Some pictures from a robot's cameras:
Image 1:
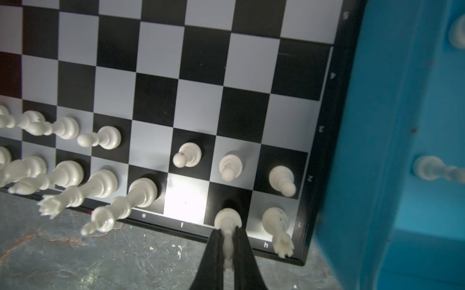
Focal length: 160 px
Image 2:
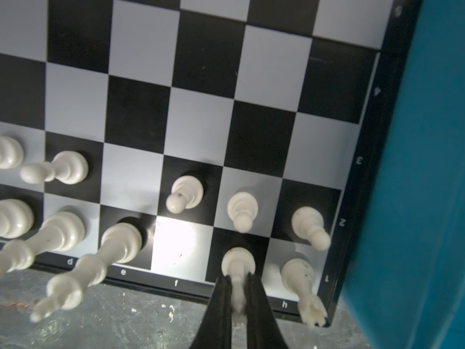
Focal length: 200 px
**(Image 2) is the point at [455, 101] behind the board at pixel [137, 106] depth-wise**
No

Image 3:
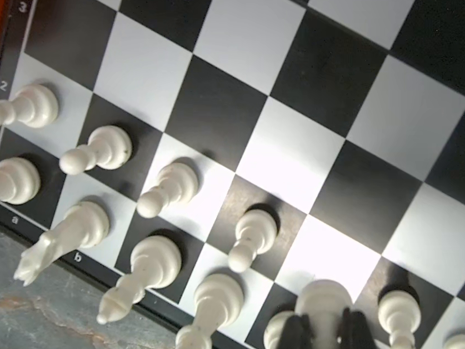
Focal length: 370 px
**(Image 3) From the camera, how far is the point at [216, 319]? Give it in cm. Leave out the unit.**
15

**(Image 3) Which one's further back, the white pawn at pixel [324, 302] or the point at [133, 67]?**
point at [133, 67]

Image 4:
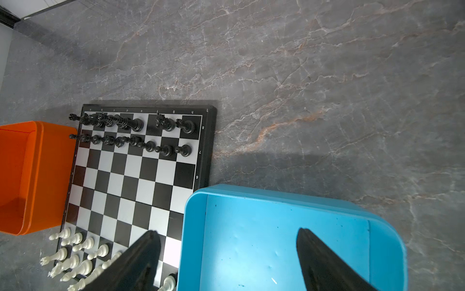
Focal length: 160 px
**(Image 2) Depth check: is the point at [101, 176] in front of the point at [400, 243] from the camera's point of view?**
No

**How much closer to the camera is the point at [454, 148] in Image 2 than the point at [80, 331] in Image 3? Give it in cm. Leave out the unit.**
16

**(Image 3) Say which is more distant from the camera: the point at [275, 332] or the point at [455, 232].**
point at [275, 332]

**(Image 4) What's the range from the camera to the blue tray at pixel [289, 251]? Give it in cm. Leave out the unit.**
19

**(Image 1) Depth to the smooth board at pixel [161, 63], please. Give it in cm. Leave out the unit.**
11

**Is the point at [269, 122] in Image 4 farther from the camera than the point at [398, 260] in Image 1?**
Yes

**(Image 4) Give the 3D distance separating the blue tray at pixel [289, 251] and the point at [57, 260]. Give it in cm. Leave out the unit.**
38

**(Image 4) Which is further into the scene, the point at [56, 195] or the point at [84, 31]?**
point at [84, 31]

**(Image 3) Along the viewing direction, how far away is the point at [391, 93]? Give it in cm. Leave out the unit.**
12

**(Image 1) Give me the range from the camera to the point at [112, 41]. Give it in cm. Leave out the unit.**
12

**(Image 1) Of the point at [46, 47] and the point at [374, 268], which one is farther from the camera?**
point at [46, 47]

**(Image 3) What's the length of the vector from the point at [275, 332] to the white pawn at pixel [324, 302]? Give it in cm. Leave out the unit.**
6

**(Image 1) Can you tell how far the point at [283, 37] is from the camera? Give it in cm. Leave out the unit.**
10

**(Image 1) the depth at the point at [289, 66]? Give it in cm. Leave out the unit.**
10

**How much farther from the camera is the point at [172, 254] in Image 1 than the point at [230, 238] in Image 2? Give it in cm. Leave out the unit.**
4

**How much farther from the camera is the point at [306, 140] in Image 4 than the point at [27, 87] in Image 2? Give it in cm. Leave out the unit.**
9

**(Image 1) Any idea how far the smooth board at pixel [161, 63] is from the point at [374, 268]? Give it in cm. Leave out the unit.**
16

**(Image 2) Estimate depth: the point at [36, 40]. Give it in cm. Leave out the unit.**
10

